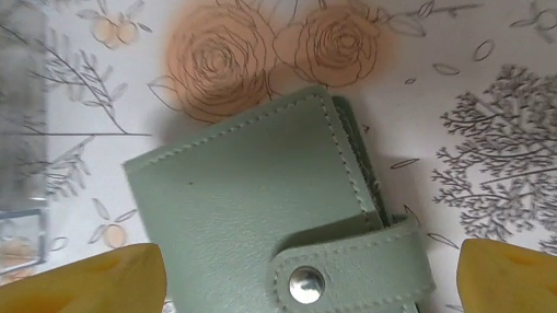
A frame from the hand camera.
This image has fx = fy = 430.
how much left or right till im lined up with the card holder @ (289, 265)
0.6 centimeters left
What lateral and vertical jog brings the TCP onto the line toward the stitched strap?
1.8 centimeters right; 2.0 centimeters down
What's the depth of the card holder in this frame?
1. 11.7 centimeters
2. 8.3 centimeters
1.
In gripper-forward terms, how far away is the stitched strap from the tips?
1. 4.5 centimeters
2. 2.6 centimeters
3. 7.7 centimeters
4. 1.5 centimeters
4.
